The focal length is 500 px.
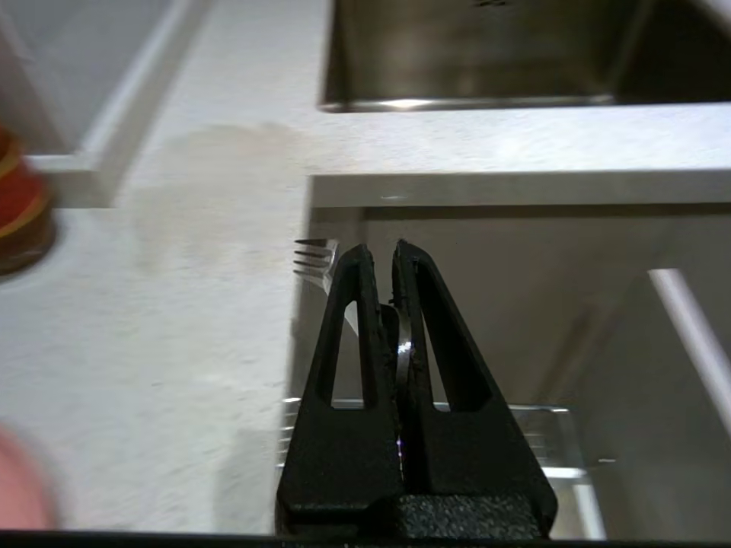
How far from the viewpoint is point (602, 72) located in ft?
2.881

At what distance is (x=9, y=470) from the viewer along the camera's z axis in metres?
0.250

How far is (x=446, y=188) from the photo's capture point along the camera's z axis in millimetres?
439

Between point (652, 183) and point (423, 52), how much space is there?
0.531 metres

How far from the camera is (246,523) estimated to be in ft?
0.778

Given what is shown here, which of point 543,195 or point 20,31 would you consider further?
point 543,195

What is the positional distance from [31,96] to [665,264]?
647 millimetres

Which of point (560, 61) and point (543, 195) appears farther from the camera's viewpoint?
point (560, 61)

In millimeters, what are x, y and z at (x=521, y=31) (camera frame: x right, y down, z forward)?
(254, -400, 834)

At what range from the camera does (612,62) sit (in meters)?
0.862

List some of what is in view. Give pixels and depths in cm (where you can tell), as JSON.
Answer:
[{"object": "steel sink", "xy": [479, 54], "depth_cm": 85.8}, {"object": "fork", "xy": [317, 262]}, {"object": "speckled pale countertop", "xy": [204, 305]}]

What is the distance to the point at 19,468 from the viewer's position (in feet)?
0.811

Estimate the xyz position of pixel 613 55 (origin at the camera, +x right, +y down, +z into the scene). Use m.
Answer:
(0.413, -0.366, 0.855)

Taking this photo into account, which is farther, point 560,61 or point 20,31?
point 560,61

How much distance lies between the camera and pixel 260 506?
243mm

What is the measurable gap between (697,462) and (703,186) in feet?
0.760

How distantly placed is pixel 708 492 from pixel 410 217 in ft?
1.098

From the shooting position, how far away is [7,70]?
13.27 inches
